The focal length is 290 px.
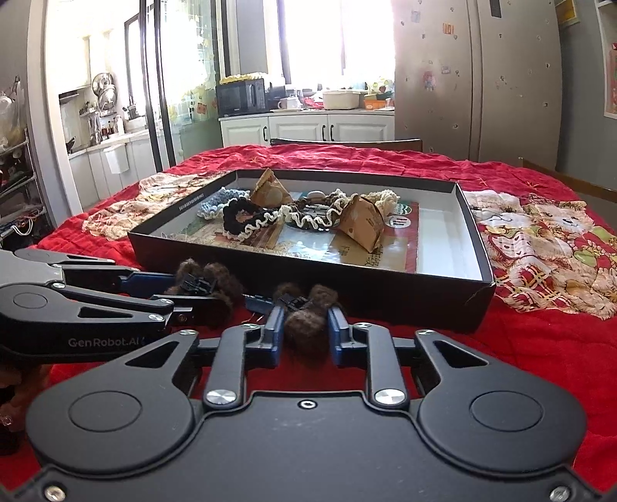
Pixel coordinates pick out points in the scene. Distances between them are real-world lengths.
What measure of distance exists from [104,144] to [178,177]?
9.676ft

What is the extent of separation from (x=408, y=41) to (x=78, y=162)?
3709mm

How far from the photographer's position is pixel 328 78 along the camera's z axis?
205.4 centimetres

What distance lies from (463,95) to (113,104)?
400.0 centimetres

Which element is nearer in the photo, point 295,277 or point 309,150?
point 295,277

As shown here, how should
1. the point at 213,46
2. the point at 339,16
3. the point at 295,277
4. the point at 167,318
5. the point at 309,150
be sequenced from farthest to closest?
1. the point at 213,46
2. the point at 339,16
3. the point at 309,150
4. the point at 295,277
5. the point at 167,318

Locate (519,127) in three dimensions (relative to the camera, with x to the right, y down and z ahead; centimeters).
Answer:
(103.5, -56.6, 102.8)

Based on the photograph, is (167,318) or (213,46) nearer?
(167,318)

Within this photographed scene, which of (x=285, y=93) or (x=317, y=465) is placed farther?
(x=285, y=93)

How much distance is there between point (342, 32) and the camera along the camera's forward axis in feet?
5.971

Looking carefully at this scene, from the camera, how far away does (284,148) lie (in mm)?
684

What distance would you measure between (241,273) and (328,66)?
2328mm

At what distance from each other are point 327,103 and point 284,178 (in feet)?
5.421

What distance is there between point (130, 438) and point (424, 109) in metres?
1.483

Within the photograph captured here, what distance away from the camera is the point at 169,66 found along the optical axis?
1647 millimetres

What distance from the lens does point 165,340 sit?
7.8 centimetres

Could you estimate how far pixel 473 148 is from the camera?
118.8cm

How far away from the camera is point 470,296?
15.5 cm

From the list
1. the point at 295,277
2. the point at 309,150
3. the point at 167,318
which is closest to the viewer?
the point at 167,318

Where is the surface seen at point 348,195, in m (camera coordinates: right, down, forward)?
(0.054, -0.063, 0.373)

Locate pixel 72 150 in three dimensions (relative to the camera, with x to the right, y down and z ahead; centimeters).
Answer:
(-315.4, -125.6, 275.9)

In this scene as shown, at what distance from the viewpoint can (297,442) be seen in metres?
0.044

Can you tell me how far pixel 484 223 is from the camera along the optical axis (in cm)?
30.5
